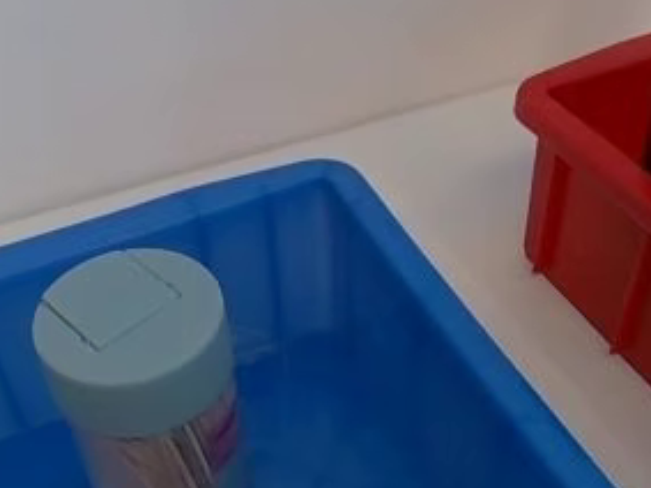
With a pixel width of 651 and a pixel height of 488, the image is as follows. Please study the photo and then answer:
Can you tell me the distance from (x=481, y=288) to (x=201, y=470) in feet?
0.51

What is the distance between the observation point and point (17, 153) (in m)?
0.36

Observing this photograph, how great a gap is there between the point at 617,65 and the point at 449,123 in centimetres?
10.4

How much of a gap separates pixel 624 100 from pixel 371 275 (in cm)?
13.1

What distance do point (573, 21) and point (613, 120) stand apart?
0.12m

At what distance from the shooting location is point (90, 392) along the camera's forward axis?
7.91 inches

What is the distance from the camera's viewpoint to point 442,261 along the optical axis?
360 millimetres

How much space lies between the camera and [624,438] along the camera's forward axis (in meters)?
0.30

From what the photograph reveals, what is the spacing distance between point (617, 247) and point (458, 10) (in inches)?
6.10

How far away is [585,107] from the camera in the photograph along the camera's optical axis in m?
0.34

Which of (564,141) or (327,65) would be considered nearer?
(564,141)

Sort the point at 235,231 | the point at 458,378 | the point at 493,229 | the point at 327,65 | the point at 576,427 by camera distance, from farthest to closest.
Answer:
the point at 327,65 → the point at 493,229 → the point at 576,427 → the point at 235,231 → the point at 458,378

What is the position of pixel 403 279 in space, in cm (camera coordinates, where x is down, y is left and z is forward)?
(1.0, -2.1, 25.1)

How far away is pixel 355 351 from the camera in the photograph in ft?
1.00

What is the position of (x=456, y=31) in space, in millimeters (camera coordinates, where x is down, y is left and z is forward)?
(-94, -57, 420)

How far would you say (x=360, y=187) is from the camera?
0.28 m

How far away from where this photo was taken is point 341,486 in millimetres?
278

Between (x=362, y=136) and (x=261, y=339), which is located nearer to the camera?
(x=261, y=339)

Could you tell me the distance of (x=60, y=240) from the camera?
261mm

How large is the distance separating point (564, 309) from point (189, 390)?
0.18 meters

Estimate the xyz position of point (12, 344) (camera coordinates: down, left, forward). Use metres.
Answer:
(0.030, 0.095, 0.267)

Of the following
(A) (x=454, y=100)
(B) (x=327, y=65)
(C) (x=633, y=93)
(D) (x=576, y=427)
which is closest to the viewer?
(D) (x=576, y=427)

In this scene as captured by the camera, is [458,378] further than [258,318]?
No
